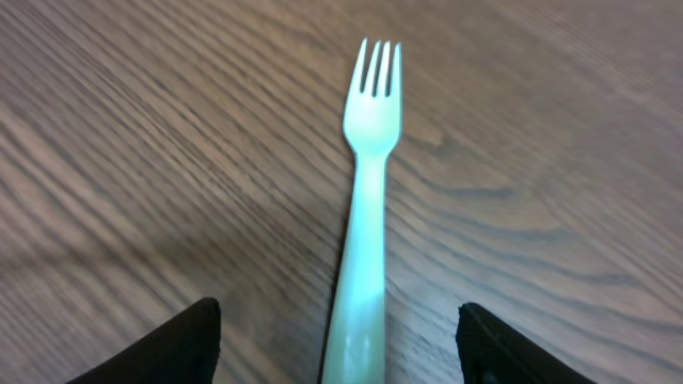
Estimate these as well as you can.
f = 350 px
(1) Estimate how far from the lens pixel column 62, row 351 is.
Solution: About 121mm
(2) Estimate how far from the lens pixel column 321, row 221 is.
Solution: About 145mm
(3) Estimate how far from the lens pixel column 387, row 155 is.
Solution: About 156mm
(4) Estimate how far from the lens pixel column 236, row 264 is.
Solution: About 136mm
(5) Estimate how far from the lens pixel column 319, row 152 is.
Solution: About 156mm
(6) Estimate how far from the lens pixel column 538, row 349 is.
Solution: About 67mm
